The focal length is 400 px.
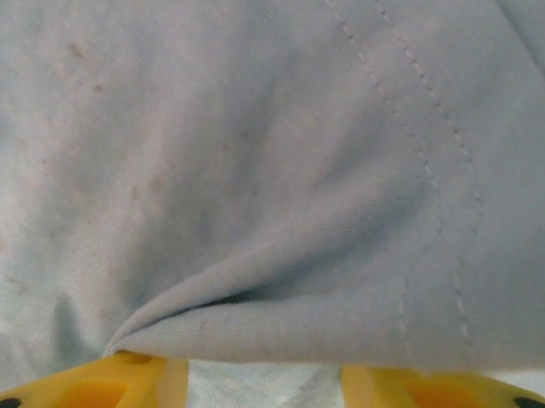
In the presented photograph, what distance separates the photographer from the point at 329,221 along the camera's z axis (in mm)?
79

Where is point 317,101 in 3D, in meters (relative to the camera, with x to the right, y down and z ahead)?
(0.008, -0.020, 0.076)

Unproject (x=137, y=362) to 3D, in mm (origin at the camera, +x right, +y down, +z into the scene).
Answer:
(-26, 31, 76)

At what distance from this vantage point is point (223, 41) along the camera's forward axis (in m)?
0.07

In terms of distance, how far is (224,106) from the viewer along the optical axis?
76mm

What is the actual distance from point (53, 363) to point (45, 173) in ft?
0.17

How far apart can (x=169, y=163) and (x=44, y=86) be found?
0.03 metres

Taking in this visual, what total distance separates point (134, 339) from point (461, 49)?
85mm

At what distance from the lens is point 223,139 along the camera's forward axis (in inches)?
3.11

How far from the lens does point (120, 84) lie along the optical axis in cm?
7.7

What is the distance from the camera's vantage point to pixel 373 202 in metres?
0.08

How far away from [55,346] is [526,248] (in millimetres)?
109

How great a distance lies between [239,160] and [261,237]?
17 mm

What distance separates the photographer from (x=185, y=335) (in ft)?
0.26

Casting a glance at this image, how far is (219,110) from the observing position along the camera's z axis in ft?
0.25

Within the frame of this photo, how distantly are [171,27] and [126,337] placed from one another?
64 millimetres

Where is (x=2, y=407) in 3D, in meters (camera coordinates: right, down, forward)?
(-0.042, 0.032, 0.060)

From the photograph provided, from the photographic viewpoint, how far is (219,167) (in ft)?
0.27
